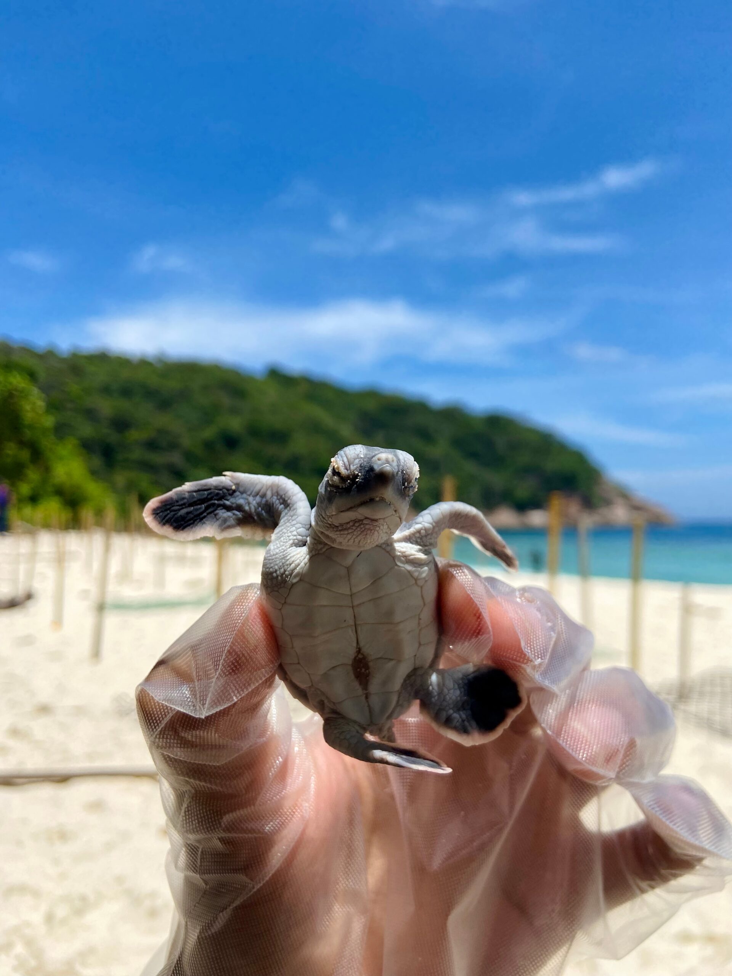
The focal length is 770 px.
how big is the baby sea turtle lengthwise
8.2 cm
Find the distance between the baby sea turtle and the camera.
17.3 cm
